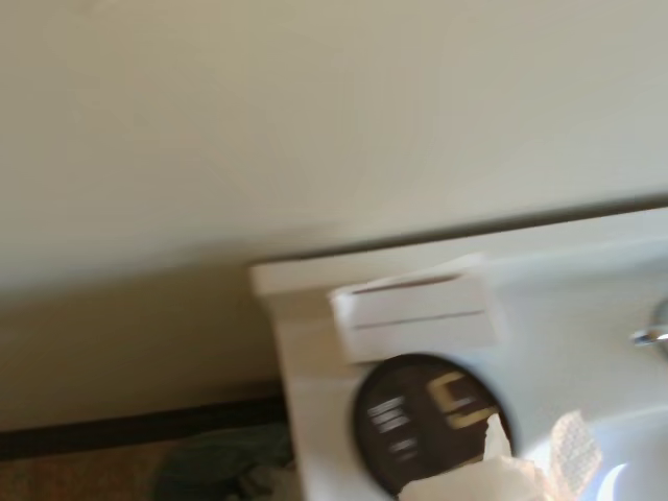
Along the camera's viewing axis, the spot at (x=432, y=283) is 43 centimeters out.
